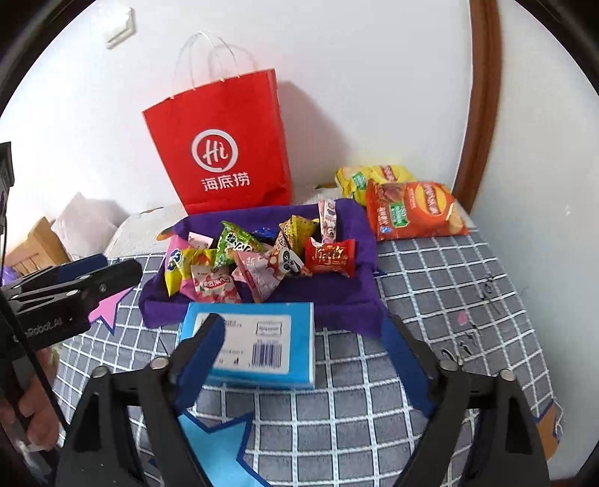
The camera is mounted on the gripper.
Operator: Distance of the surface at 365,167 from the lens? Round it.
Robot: ~17 in
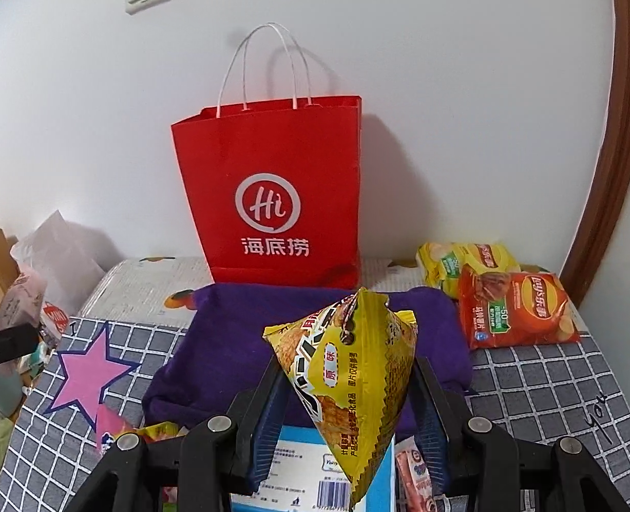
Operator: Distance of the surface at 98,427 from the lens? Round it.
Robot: ~10 in
